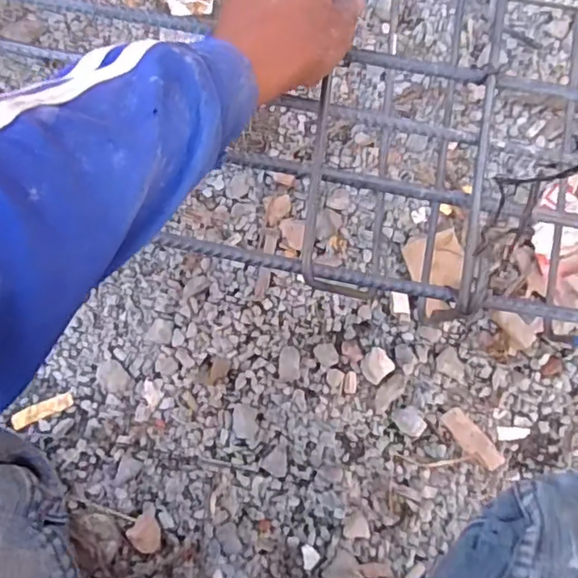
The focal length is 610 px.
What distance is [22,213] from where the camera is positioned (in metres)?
0.213

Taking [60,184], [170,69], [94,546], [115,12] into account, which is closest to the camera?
[60,184]

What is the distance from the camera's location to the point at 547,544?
0.907 ft

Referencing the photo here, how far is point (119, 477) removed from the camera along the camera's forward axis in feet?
1.898

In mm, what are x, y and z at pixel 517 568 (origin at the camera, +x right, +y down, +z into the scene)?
(99, 119, 277)

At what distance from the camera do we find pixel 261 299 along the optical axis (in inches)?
23.81

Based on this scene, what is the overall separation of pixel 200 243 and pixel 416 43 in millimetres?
311

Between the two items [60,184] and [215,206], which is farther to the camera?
[215,206]

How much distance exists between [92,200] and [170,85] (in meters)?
0.069

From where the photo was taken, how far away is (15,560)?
23.9 cm

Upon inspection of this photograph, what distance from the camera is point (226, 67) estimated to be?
29.3cm

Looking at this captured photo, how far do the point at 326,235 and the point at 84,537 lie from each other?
0.355 metres

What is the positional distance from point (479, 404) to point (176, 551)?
0.311m

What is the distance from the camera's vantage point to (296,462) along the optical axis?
584 millimetres

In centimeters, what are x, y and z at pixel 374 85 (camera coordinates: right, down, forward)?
(9.1, -21.8, 62.7)

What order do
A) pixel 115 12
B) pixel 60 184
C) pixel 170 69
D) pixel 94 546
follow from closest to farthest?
pixel 60 184 < pixel 170 69 < pixel 94 546 < pixel 115 12

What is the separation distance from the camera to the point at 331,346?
0.601 m

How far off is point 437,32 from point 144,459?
0.521 m

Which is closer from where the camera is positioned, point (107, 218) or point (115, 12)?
point (107, 218)

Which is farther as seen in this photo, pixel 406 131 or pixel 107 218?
pixel 406 131

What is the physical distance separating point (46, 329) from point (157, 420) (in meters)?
0.363

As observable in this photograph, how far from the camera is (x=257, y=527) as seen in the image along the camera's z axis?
579mm

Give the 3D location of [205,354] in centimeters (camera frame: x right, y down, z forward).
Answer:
(-8.1, 6.1, 59.6)
